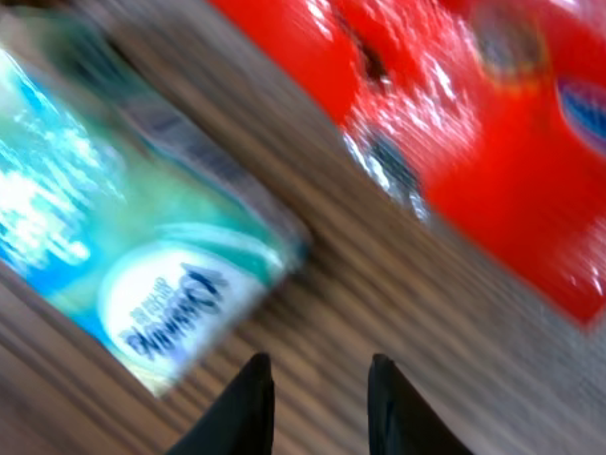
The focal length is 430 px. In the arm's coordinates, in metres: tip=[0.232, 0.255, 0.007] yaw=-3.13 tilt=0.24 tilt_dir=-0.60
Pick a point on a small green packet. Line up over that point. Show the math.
Small green packet: at (72, 169)
Going straight down, the gripper lands at: (334, 326)
Gap right in the picture ≈ -0.044 m
Gap up in the picture ≈ 0.046 m
Picture right, in the arm's axes = (cos(yaw), sin(yaw)) = (cos(-3.13), sin(-3.13)) = (-1.000, -0.012)
Picture up, in the arm's axes = (-sin(yaw), cos(yaw)) = (0.012, -1.000)
Move = gap right × picture right + gap up × picture up = -0.044 × (-1.000, -0.012) + 0.046 × (0.012, -1.000) = (0.045, -0.045) m
New position = tip + move = (0.232, 0.255) + (0.045, -0.045) = (0.277, 0.210) m
Length of the move = √(0.045² + (-0.045)²) = 0.064 m
Lined up before the move (within 0.02 m)? 0.064 ≥ 0.02, so no
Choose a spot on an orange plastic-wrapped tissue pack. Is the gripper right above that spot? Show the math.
Orange plastic-wrapped tissue pack: at (532, 96)
Going straight down, the gripper lands at: (334, 326)
Gap right in the picture ≈ 0.034 m
Gap up in the picture ≈ 0.059 m
Picture right, in the arm's axes = (cos(yaw), sin(yaw)) = (cos(-3.13), sin(-3.13)) = (-1.000, -0.012)
Picture up, in the arm's axes = (-sin(yaw), cos(yaw)) = (0.012, -1.000)
Move = gap right × picture right + gap up × picture up = 0.034 × (-1.000, -0.012) + 0.059 × (0.012, -1.000) = (-0.033, -0.059) m
New position = tip + move = (0.232, 0.255) + (-0.033, -0.059) = (0.199, 0.196) m
Length of the move = √((-0.033)² + (-0.059)²) = 0.068 m
Lined up (within 0.02 m)? 0.068 ≥ 0.02, so no
